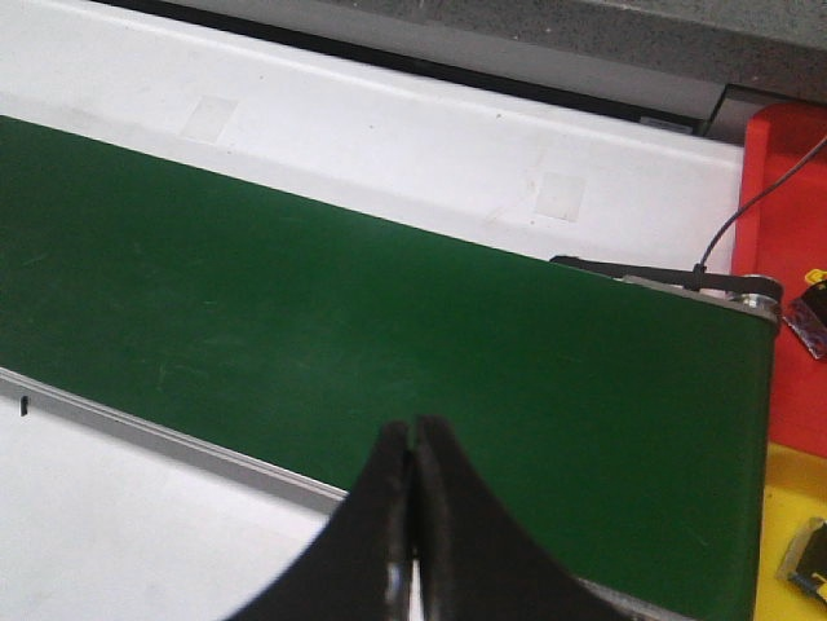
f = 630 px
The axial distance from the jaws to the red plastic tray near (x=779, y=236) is 31.3 cm.
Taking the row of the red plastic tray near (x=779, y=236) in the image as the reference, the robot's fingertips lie below it.
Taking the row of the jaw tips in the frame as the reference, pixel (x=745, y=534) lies below it.
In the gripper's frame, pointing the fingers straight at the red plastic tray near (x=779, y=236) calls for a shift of 23.8 cm right and 4.1 cm down.
